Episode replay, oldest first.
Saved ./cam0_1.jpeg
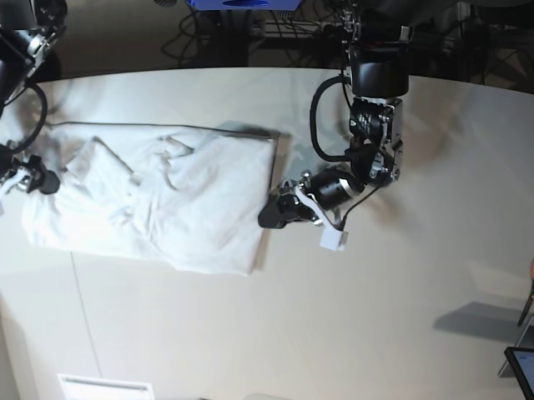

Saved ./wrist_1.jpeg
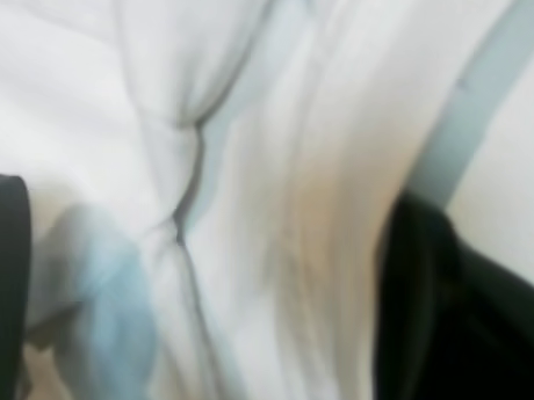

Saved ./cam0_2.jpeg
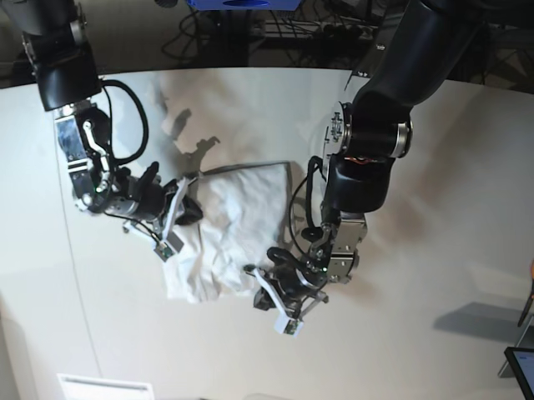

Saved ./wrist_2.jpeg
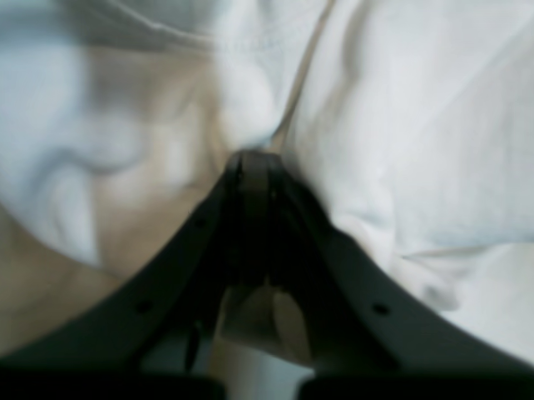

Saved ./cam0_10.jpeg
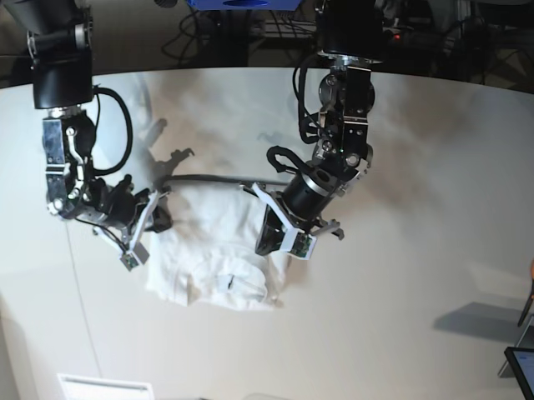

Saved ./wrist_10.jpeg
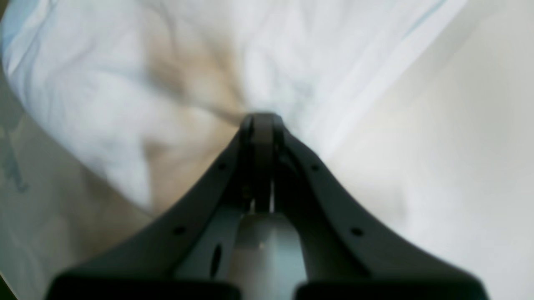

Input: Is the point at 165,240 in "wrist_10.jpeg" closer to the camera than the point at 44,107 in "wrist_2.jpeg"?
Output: Yes
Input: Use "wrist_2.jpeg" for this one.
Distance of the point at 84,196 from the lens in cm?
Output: 13.1
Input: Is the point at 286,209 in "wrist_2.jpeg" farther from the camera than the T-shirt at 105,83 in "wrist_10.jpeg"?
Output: No
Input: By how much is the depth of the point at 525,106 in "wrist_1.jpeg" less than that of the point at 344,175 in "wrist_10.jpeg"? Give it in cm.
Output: 2.7
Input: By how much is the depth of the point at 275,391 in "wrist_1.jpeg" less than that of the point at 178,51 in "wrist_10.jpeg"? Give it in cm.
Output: 2.3
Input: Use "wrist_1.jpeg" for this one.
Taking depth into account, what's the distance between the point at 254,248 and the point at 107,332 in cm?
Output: 3.4
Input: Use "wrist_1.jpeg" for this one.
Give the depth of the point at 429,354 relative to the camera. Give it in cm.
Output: 8.3
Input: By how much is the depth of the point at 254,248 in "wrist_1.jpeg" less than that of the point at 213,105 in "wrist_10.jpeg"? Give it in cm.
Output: 2.1
